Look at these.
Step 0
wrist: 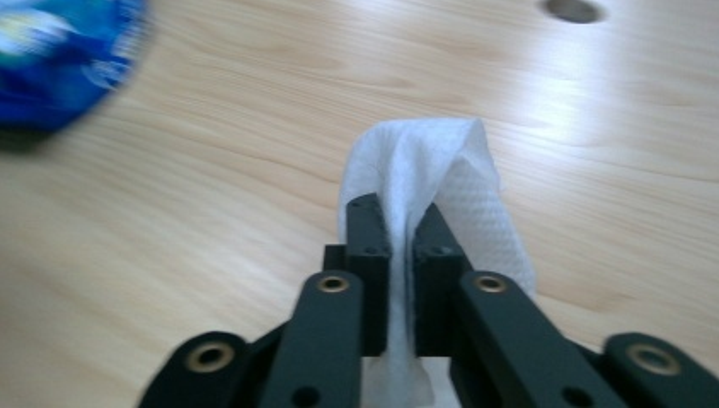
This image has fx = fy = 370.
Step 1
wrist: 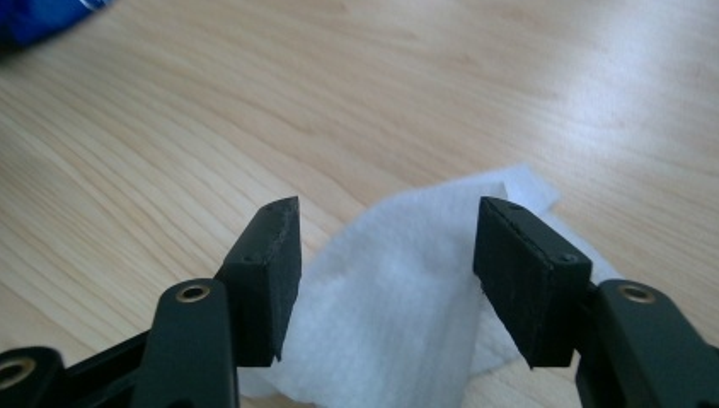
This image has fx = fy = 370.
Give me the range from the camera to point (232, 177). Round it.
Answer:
~6 inches
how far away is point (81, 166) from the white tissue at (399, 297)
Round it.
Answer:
~6 inches
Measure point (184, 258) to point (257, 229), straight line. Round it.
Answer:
~3 inches
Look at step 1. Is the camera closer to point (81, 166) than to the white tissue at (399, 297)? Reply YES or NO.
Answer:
NO
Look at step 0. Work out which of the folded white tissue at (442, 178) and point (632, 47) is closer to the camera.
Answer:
the folded white tissue at (442, 178)
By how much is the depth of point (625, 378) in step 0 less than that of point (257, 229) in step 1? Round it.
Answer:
1 inch
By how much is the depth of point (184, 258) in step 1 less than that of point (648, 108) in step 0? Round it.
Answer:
4 inches
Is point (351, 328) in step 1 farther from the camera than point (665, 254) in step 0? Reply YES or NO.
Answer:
NO
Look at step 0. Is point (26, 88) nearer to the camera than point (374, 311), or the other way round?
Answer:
point (374, 311)
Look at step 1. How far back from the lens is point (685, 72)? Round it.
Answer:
~8 inches
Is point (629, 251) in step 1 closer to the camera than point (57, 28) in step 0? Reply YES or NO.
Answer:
YES
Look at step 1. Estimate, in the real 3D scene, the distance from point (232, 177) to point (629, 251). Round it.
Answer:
~6 inches
